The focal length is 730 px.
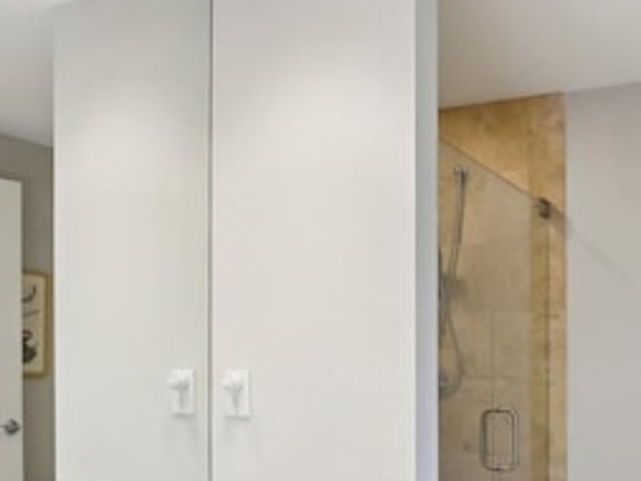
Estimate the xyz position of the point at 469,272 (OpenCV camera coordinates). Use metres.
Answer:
(0.51, 0.11, 2.42)

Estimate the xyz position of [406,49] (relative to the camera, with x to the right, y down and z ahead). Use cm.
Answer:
(21, -44, 179)

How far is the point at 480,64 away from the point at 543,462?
162 cm

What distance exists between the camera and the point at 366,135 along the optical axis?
182 centimetres

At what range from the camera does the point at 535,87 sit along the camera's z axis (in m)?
3.03

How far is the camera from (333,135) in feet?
6.12

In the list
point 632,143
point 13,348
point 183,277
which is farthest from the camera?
point 632,143

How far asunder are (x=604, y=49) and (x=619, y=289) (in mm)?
937

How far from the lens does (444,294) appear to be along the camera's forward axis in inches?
87.3

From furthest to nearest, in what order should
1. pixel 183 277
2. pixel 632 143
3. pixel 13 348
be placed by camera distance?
pixel 632 143, pixel 183 277, pixel 13 348

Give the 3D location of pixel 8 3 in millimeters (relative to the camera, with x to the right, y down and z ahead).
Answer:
(-751, -564, 1980)

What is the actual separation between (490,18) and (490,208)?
628mm

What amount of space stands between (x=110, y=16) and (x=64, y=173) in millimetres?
480

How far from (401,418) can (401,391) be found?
7 centimetres

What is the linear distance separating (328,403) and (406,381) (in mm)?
223

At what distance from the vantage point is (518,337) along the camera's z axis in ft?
9.01

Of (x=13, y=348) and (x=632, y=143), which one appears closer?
(x=13, y=348)

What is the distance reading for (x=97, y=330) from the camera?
189 cm

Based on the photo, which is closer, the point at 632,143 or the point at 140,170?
the point at 140,170

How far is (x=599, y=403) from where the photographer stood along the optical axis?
285cm

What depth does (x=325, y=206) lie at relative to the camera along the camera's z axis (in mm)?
1854

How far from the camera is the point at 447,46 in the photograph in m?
2.64
